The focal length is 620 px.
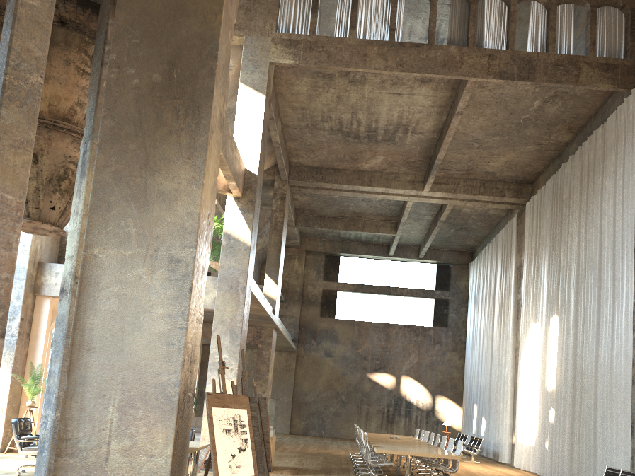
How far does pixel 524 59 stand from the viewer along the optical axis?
46.3ft

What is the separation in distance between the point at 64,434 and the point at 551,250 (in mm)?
15076

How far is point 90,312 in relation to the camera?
19.5 feet

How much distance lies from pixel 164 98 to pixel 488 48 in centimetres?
971

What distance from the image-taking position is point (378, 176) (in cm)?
2124

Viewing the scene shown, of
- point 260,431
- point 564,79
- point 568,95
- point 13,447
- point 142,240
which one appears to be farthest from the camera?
point 568,95

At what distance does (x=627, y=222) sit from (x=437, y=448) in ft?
20.6

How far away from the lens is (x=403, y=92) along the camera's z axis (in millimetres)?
16091

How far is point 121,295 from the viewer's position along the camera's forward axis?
597 centimetres

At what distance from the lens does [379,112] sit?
679 inches

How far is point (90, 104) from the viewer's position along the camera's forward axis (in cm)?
783

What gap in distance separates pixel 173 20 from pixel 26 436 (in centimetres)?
675

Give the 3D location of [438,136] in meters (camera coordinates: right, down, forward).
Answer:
(3.46, -2.87, 18.25)

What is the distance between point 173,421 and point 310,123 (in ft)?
44.6

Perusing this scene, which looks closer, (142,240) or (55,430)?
(142,240)

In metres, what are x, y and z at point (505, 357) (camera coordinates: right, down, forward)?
(6.54, 4.14, 21.16)

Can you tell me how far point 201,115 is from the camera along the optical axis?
253 inches

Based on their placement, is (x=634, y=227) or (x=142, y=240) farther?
(x=634, y=227)

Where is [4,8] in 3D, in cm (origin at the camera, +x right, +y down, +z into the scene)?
(-386, -279, 828)

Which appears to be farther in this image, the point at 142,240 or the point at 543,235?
the point at 543,235

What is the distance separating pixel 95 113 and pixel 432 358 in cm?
2375

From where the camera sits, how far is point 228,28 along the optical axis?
275 inches

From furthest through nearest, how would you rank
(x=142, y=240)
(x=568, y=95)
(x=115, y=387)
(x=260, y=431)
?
(x=568, y=95), (x=260, y=431), (x=142, y=240), (x=115, y=387)
